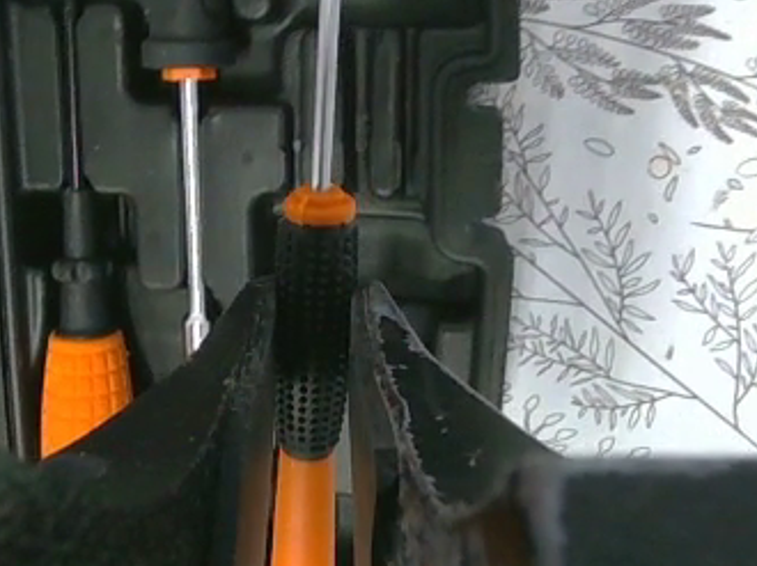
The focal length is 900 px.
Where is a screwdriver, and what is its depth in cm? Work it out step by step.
Location: (317, 248)
Edge pixels: (275, 271), (355, 274)
Apparent span = sqrt((355 - 275)^2 + (274 - 271)^2) = 80 px
True span: about 1.3 cm
Depth = focal length * true span / apparent span = 900 * 1.3 / 80 = 14.6 cm
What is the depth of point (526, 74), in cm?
24.5
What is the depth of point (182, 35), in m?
0.232
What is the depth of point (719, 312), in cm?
24.4
